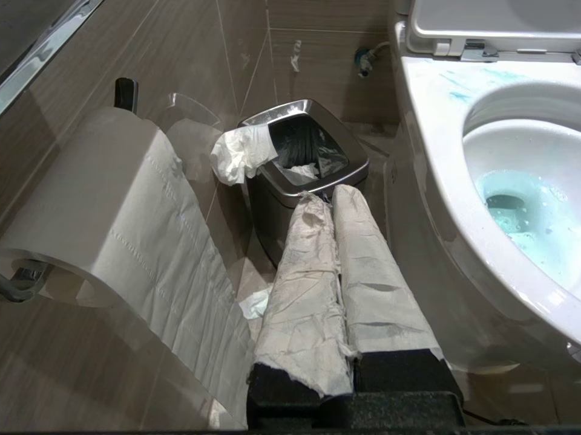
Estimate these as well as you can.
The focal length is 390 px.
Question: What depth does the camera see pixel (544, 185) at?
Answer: 0.651 m

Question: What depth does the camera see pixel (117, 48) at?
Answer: 0.346 m

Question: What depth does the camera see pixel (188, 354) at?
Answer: 0.299 m

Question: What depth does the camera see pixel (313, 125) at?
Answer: 0.755 m

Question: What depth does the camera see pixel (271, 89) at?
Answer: 1.073 m

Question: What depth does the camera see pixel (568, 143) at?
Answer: 0.617 m

